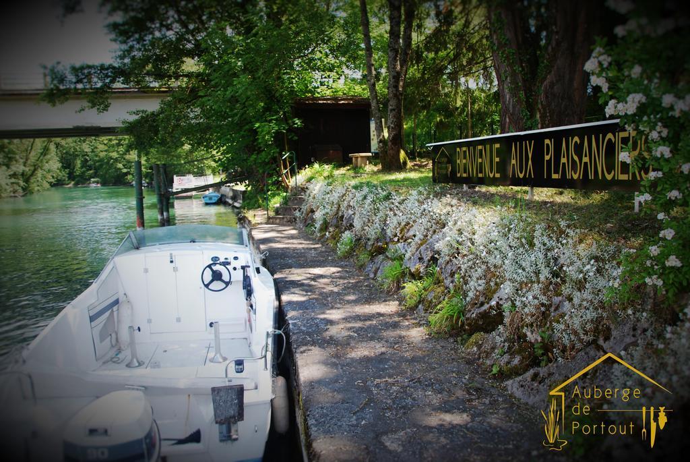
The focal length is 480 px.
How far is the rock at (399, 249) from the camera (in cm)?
745.3
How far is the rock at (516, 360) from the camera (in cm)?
409.0
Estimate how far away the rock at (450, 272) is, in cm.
576.6
